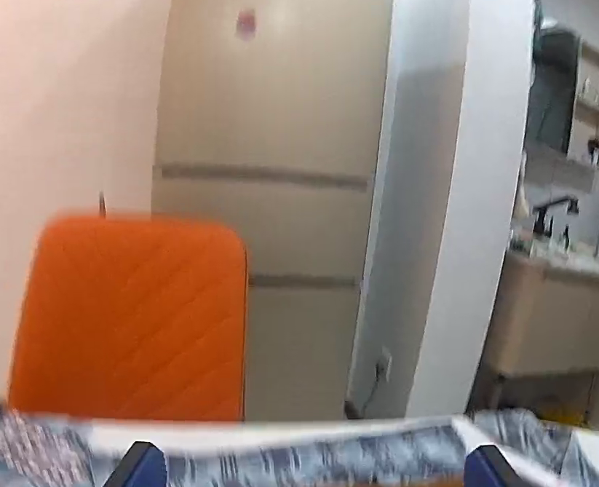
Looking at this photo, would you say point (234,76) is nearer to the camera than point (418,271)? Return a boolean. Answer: True
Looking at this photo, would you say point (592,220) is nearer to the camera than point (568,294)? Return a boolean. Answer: False
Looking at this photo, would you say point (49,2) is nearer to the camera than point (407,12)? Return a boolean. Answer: True
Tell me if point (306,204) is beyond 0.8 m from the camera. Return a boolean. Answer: True
